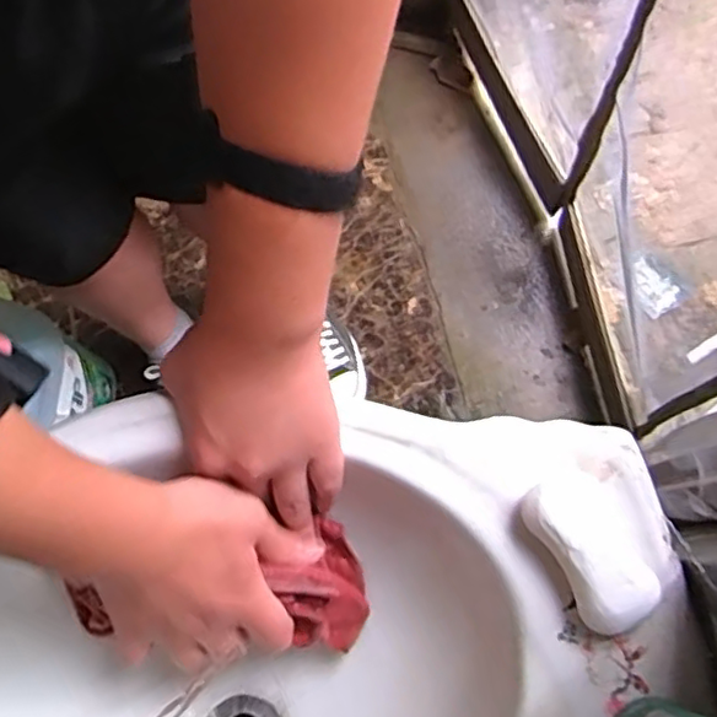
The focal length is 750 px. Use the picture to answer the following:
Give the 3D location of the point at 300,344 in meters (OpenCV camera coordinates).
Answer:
(-0.032, -0.008, 0.405)

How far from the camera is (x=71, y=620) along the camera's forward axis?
515 millimetres

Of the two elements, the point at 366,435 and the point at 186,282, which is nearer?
the point at 366,435

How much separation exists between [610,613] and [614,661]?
36 millimetres

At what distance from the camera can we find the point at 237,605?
0.45 meters

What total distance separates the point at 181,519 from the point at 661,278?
1063mm

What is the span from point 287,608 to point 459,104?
3.445ft

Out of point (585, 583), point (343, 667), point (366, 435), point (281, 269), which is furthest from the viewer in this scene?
point (343, 667)

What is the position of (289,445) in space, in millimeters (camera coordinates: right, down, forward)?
(-41, 51, 436)

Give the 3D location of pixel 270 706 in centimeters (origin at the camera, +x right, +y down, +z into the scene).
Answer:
(-6.3, 24.8, 53.3)

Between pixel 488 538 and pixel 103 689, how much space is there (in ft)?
0.92

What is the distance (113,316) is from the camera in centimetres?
93.5

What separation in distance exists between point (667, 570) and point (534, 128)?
2.952 feet

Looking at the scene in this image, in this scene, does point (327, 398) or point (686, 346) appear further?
point (686, 346)

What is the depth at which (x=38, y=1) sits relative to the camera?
46.2cm

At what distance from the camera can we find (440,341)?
120.4cm

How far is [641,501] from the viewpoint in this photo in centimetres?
44.9

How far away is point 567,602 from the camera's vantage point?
1.438ft

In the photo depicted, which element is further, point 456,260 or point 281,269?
point 456,260

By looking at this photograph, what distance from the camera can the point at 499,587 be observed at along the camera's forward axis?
17.58 inches

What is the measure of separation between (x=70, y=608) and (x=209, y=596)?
0.14 meters

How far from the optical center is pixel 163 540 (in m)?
0.41

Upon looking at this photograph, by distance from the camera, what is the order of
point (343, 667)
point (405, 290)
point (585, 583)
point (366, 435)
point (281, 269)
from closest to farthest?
point (281, 269), point (585, 583), point (366, 435), point (343, 667), point (405, 290)
